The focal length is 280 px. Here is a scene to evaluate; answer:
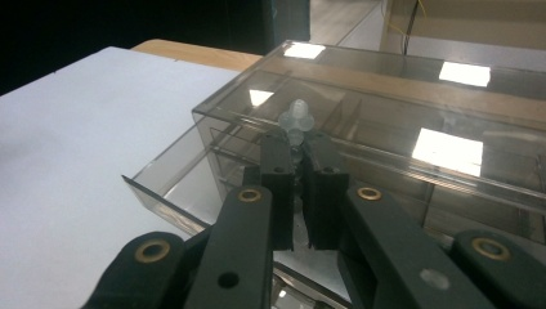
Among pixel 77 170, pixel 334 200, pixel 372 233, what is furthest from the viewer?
pixel 77 170

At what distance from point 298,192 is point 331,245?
20 mm

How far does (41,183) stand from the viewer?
304 mm

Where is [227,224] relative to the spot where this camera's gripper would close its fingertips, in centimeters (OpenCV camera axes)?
(-1.9, 0.9, -4.9)

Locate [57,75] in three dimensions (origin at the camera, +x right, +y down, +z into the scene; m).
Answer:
(-0.402, -0.148, 0.519)

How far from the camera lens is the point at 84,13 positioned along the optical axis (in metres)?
0.891

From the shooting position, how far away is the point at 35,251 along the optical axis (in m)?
0.242

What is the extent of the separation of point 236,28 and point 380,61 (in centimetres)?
129.1

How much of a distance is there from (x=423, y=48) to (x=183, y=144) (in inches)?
57.63

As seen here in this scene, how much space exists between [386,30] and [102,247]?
1475mm

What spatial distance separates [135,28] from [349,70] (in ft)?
3.503

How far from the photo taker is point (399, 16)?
127.9 cm

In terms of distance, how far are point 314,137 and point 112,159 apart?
0.986ft

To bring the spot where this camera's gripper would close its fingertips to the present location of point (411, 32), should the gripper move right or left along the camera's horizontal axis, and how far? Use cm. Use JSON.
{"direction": "right", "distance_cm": 64.0}

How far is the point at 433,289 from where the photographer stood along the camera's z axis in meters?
0.046

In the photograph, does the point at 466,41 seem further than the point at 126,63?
Yes

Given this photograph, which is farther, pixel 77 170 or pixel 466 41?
pixel 466 41

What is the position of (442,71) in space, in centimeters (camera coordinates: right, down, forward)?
(12.5, -6.1, 20.5)

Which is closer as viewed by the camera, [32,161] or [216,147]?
[216,147]

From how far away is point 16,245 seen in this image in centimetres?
24.9

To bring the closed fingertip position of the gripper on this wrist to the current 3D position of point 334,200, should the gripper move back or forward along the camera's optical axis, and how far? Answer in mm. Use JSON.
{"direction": "back", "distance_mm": 31}

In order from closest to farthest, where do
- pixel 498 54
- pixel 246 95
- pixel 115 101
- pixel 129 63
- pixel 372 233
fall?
pixel 372 233, pixel 246 95, pixel 115 101, pixel 129 63, pixel 498 54

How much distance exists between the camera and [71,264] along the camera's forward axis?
0.754 feet

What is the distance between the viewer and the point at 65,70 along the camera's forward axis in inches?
20.98

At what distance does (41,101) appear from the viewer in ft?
1.465

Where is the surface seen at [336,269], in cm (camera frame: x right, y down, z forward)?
(4.8, 8.6, 20.8)

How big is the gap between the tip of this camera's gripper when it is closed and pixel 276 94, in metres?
0.108
